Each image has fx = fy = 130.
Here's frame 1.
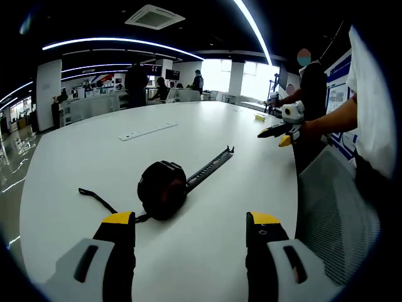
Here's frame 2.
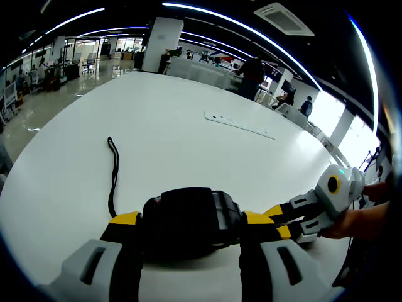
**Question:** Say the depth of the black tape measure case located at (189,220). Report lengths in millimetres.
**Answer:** 73mm.

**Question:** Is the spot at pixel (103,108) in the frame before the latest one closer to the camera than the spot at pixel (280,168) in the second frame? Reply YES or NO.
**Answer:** NO.

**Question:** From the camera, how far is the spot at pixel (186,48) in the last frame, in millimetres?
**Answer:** 4800mm.

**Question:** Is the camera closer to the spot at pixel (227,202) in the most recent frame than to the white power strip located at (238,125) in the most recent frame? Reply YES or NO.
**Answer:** YES.

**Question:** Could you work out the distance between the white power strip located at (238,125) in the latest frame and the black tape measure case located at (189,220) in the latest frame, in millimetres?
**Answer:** 398mm.

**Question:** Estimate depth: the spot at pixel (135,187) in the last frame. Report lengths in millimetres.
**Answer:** 160mm.

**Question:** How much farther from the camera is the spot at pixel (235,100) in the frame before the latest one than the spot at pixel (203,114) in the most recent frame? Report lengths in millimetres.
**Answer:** 4862mm.

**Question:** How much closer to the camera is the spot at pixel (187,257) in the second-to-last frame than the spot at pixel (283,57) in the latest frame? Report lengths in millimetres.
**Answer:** 3412mm.

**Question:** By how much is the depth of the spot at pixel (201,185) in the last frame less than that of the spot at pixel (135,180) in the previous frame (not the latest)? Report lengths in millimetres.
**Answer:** 76mm.

